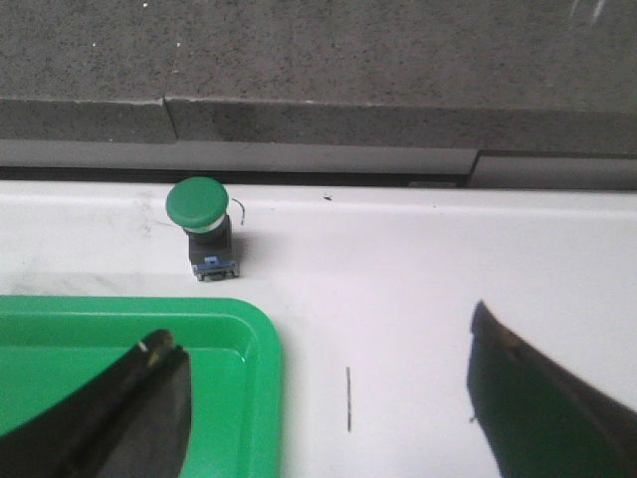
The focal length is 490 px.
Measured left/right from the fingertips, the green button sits 8 centimetres to the left.
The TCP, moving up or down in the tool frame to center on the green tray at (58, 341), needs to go 11 centimetres down.
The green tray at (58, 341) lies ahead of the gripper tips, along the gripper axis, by 17 centimetres.
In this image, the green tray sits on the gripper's left.
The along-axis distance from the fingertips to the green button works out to 19 centimetres.
